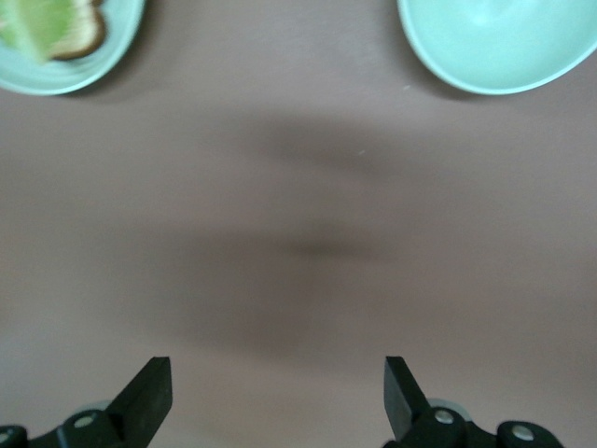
> Give me the range from the camera to the spot at <20, 372>. Answer in cm. Answer in a sentence.
The camera depth at the spot at <20, 372> is 44.5 centimeters.
> Let me know whether the spot at <197, 77> is farther from the camera than 60 centimeters. Reply YES or NO.
NO
> So how far is the spot at <111, 410> from the green bowl located at <499, 42>? Answer in cm. Answer in a sentence.
The segment joining the spot at <111, 410> and the green bowl located at <499, 42> has a length of 30.9 centimeters.
